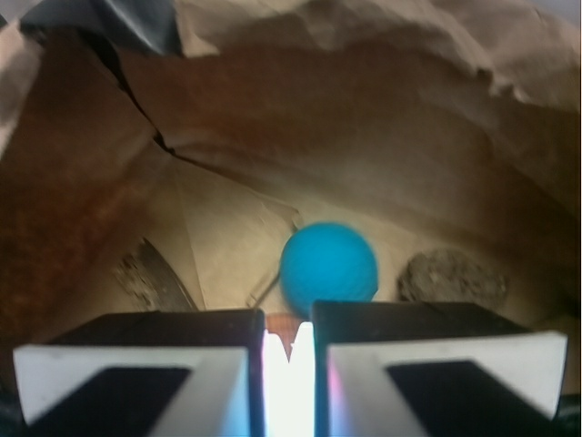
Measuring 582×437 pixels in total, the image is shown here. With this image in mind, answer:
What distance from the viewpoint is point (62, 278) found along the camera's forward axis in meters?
0.146

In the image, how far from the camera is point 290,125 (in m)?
0.141

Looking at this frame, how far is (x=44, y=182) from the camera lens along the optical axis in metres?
0.120

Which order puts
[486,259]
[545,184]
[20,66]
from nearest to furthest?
[20,66]
[545,184]
[486,259]

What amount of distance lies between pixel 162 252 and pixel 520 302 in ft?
0.570

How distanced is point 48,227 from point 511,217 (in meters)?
0.211

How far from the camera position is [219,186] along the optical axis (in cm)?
16.4

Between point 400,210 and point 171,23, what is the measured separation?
0.401ft

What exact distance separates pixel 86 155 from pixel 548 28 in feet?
0.561

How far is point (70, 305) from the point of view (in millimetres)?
145

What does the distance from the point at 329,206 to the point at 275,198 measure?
2.8 centimetres

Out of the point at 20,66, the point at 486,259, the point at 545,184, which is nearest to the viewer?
the point at 20,66

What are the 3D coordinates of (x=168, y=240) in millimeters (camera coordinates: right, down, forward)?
(-56, 9, 156)

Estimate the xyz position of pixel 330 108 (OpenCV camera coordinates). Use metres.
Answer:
(0.023, -0.049, 0.129)

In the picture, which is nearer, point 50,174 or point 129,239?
point 50,174

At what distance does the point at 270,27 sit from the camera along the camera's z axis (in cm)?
7.8

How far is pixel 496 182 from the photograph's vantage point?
0.394 ft

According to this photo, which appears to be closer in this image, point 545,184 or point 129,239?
point 545,184

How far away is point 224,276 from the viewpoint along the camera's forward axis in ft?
0.479

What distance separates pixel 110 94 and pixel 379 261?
0.138m

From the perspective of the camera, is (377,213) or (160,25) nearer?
(160,25)

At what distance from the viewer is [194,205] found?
6.39 inches

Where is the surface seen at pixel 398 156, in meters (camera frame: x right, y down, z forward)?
(0.056, -0.030, 0.135)
